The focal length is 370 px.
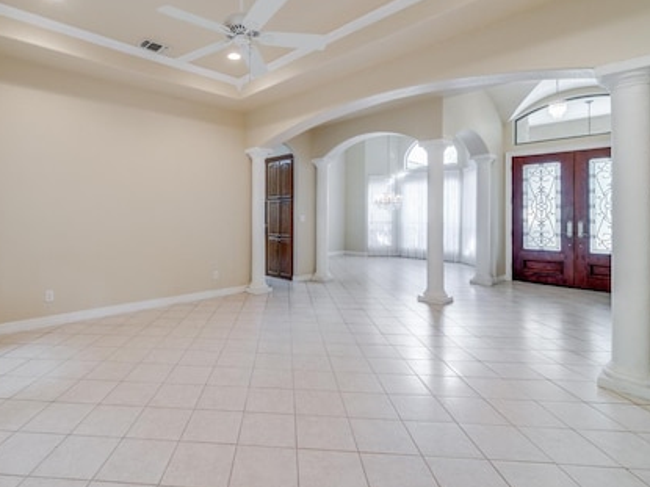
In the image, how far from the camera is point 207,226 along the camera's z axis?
536cm

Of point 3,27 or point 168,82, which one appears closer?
point 3,27

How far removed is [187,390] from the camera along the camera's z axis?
2.64 metres

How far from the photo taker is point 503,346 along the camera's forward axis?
410 cm

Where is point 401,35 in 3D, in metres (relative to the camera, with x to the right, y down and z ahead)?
(0.66, -1.94, 3.48)

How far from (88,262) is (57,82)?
83.9 inches

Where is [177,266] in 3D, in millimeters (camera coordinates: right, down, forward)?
(-2165, 332, 4996)

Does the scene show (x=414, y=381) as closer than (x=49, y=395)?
No

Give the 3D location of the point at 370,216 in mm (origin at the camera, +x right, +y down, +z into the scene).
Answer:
(1193, -870, 11738)

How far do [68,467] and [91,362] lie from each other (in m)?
1.40

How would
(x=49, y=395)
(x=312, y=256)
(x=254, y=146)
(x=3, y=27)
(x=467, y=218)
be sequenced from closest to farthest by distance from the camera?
(x=49, y=395) → (x=3, y=27) → (x=254, y=146) → (x=312, y=256) → (x=467, y=218)

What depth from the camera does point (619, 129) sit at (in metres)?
3.13

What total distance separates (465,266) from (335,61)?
285 inches

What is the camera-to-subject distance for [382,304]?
18.7ft

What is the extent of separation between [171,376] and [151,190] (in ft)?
9.02

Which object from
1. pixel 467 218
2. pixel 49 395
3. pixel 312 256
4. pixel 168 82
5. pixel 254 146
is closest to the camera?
pixel 49 395

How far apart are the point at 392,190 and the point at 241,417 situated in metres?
9.73

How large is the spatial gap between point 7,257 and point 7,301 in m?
0.47

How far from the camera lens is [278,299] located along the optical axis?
5.65 m

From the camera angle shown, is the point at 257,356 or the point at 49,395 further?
the point at 257,356

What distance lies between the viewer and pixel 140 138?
4.41 metres

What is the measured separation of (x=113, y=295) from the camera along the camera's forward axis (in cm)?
427

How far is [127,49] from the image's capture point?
3.72 meters
